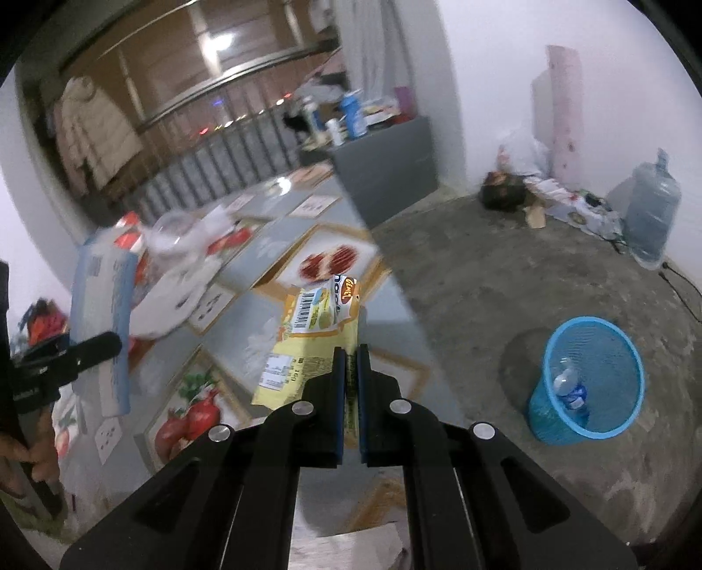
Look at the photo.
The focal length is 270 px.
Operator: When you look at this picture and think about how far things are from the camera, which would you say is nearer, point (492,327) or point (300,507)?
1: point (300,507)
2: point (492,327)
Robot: 1: point (300,507)
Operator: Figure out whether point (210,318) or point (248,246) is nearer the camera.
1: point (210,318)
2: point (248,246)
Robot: 1: point (210,318)
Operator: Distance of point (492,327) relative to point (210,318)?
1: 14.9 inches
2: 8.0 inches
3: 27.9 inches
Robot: 3: 27.9 inches
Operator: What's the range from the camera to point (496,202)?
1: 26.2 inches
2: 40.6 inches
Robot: 2: 40.6 inches
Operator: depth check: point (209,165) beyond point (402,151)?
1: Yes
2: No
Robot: 1: Yes
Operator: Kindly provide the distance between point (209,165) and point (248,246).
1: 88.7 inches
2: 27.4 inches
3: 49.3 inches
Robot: 1: 88.7 inches
